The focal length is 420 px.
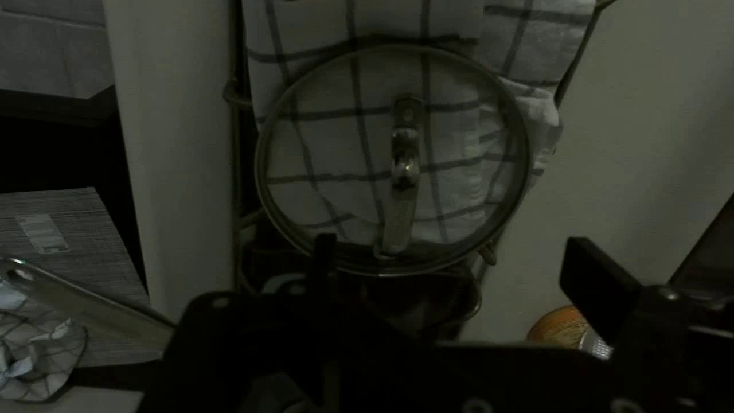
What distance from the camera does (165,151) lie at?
30.4cm

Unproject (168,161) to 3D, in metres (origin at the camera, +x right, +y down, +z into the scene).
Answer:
(-0.147, -0.034, 0.309)

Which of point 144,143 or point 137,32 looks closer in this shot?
point 137,32

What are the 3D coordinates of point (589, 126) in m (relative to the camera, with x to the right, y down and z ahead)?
(0.158, -0.059, 0.302)

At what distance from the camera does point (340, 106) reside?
22.8 centimetres

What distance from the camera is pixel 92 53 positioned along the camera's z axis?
1.15m

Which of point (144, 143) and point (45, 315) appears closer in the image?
point (144, 143)

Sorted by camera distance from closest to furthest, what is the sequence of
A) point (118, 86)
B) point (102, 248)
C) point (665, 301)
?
point (665, 301) < point (118, 86) < point (102, 248)

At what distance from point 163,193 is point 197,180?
29 millimetres

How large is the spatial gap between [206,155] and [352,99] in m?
0.14

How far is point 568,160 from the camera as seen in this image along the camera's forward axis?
0.32 meters

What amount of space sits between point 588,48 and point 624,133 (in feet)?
0.24

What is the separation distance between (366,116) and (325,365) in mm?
161

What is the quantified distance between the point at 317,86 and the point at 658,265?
1.117 ft

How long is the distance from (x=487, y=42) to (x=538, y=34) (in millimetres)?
24

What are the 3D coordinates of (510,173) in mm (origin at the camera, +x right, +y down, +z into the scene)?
(87, -22, 262)

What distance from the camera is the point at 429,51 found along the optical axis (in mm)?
208

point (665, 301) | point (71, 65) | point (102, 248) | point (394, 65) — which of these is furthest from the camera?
point (71, 65)

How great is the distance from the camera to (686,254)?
0.37m

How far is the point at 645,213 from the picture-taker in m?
0.34

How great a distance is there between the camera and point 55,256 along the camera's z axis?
571mm

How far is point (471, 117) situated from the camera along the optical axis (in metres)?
0.23

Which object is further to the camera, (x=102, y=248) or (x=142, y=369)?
(x=142, y=369)
